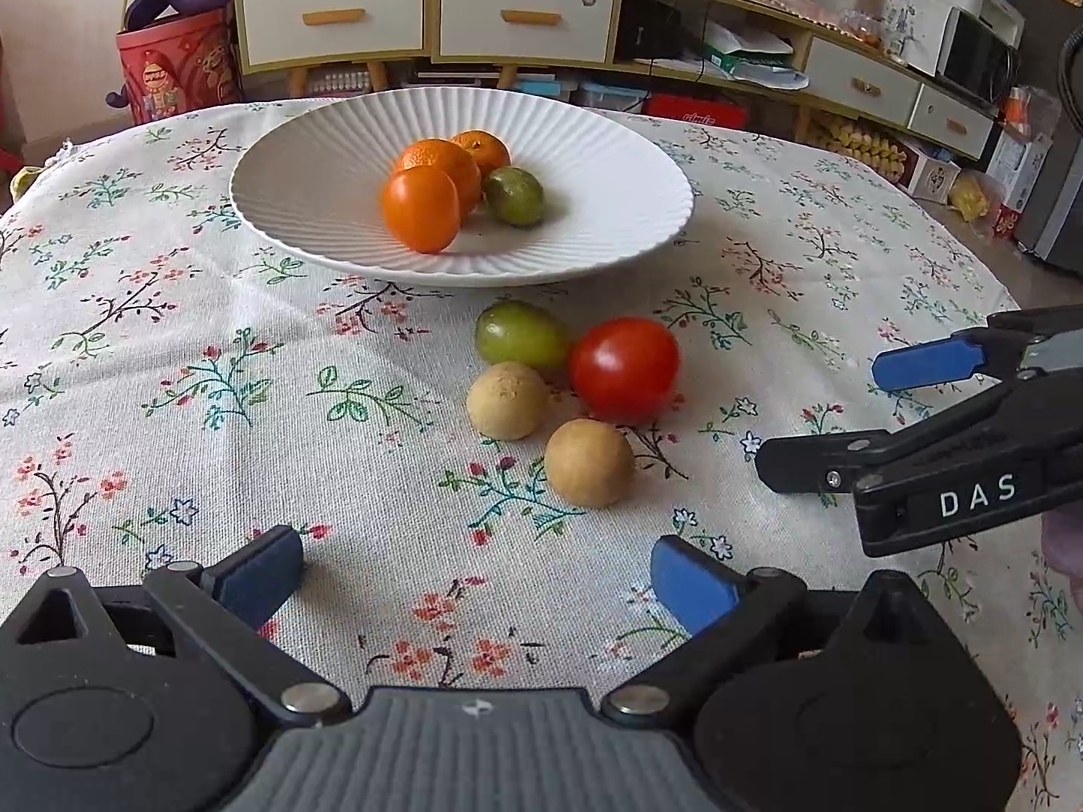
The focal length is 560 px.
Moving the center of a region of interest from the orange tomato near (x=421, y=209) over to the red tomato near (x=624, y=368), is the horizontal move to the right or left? right
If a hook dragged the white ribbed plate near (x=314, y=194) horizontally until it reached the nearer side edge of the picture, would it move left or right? left
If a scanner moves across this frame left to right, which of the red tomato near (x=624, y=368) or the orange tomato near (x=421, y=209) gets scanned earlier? the orange tomato
